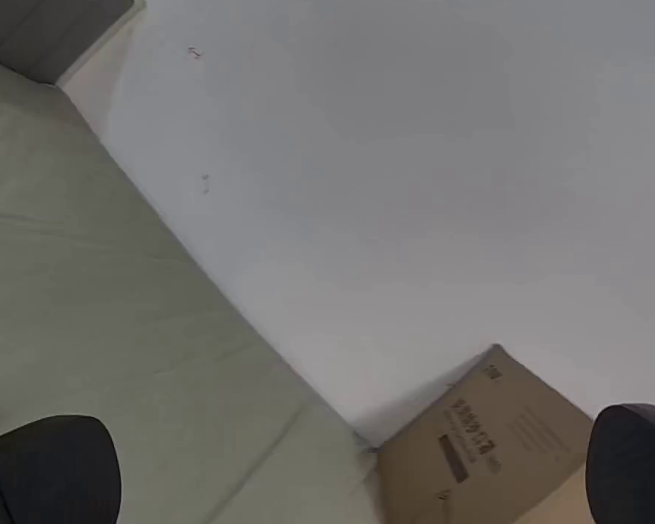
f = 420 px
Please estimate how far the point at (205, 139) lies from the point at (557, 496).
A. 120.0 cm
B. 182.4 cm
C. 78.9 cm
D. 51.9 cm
A. 120.0 cm
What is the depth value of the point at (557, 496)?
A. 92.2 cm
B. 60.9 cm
B. 60.9 cm
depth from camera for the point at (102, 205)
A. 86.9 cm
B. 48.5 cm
A. 86.9 cm
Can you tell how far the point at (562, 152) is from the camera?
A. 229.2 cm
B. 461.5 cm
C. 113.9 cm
C. 113.9 cm
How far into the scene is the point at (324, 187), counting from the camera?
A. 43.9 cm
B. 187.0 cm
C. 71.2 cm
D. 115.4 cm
D. 115.4 cm
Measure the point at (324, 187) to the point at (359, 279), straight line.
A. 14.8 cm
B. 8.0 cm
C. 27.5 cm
C. 27.5 cm
